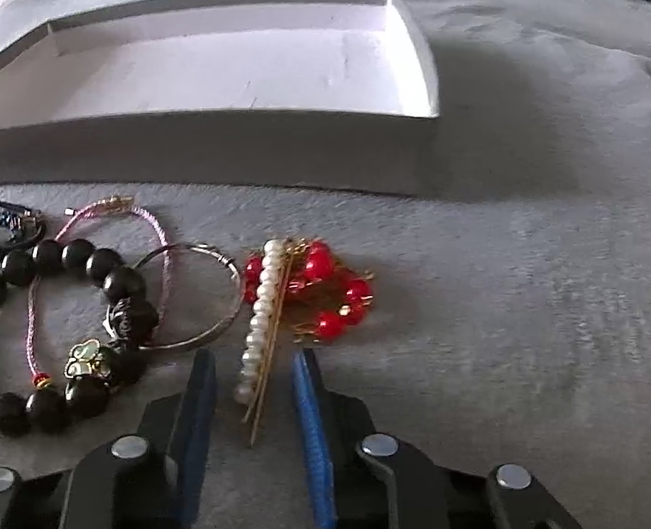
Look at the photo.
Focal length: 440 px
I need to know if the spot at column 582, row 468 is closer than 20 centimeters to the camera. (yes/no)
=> yes
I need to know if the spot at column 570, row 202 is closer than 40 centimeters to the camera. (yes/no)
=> yes
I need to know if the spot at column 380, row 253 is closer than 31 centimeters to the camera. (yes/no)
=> yes
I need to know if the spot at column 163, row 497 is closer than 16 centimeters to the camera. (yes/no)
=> yes
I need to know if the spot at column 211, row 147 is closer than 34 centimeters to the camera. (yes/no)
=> yes
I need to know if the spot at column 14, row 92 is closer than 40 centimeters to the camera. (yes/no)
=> yes
